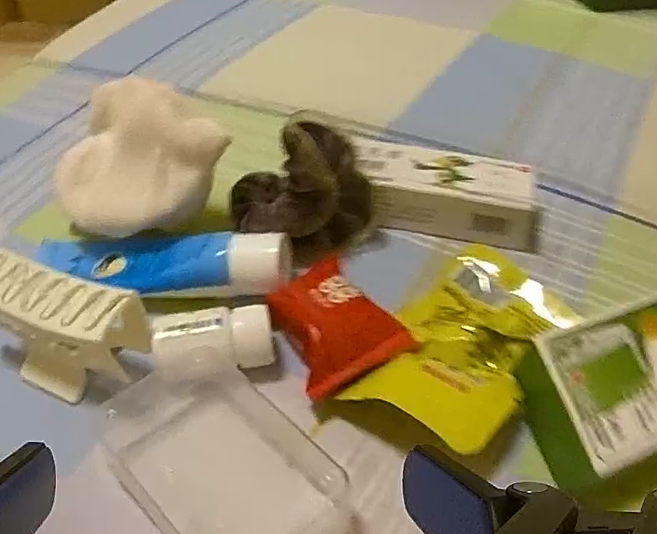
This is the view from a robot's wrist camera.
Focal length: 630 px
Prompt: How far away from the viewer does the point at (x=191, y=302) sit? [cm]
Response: 29.9cm, roughly.

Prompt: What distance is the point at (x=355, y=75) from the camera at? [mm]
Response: Around 450mm.

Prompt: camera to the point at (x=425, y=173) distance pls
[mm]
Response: Its depth is about 322mm.

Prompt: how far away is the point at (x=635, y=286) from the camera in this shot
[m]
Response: Roughly 0.295m from the viewpoint.

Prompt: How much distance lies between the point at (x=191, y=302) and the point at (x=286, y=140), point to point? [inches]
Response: I get 3.5in.

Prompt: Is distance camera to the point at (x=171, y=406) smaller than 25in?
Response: Yes

